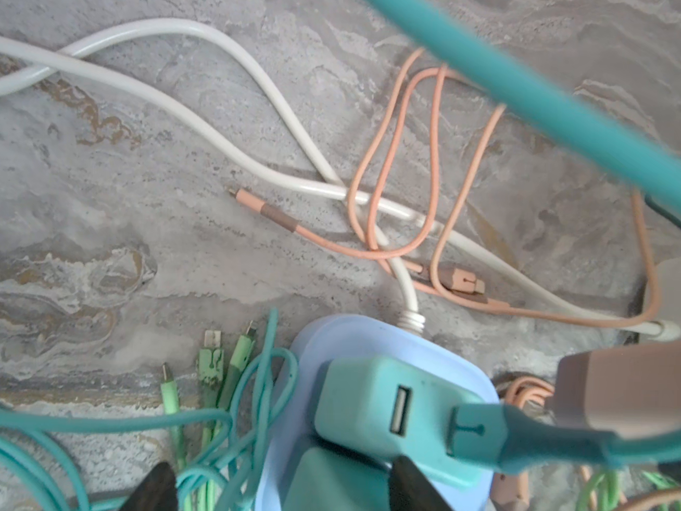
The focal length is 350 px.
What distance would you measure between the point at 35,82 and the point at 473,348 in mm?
247

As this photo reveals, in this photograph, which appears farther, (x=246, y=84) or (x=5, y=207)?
(x=246, y=84)

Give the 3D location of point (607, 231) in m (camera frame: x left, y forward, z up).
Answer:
(-0.159, 0.245, 0.013)

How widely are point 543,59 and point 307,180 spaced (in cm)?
17.3

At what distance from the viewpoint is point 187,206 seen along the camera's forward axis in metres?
0.16

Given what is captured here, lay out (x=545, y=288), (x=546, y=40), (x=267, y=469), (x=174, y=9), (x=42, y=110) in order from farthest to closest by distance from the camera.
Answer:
1. (x=546, y=40)
2. (x=545, y=288)
3. (x=174, y=9)
4. (x=42, y=110)
5. (x=267, y=469)

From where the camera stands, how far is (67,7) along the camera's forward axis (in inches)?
5.95

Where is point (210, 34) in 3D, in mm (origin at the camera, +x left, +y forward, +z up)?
(66, 172, 103)

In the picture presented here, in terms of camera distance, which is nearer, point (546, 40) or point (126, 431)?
point (126, 431)

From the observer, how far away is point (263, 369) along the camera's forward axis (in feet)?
0.46

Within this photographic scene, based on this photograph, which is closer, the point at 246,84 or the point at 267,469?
the point at 267,469

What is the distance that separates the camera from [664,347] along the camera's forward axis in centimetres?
12.1

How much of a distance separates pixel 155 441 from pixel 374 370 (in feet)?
0.36

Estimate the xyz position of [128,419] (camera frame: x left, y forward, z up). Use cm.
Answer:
(9.2, 13.7, -6.7)

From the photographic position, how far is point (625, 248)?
0.25m

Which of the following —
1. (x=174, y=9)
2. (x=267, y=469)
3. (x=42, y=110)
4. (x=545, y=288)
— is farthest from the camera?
(x=545, y=288)

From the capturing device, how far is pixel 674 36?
0.950ft

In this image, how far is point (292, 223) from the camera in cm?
17.5

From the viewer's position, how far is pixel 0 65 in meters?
0.14

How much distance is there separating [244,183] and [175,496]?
127 millimetres

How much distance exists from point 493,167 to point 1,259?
253 mm

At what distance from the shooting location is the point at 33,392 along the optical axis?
125 mm
